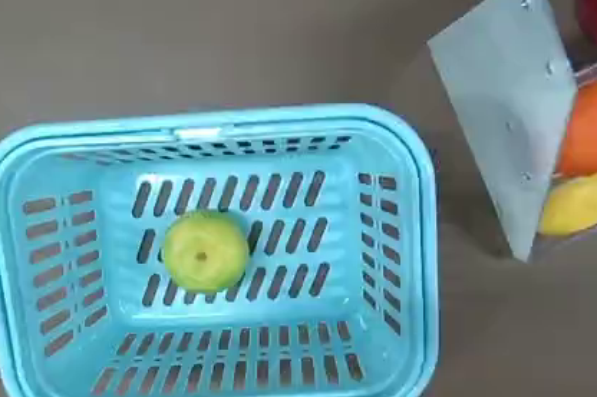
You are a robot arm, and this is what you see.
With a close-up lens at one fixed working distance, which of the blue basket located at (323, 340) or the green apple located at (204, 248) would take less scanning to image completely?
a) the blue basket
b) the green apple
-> b)
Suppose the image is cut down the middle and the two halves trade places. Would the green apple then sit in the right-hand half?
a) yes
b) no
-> a)
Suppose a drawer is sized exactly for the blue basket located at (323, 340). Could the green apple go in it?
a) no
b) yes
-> b)
